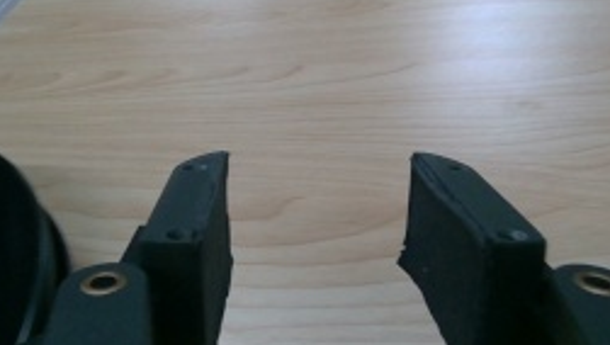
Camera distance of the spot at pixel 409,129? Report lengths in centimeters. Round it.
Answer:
Estimated at 26 centimeters.
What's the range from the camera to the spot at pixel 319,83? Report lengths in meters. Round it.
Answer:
The depth is 0.29 meters.
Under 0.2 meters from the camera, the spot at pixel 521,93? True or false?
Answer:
False.
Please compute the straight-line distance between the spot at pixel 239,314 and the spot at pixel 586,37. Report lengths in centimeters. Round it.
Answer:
Around 23 centimeters.
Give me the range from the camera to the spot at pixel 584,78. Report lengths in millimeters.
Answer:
It's about 264 millimeters away.
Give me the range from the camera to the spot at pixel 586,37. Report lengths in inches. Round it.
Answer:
About 11 inches.
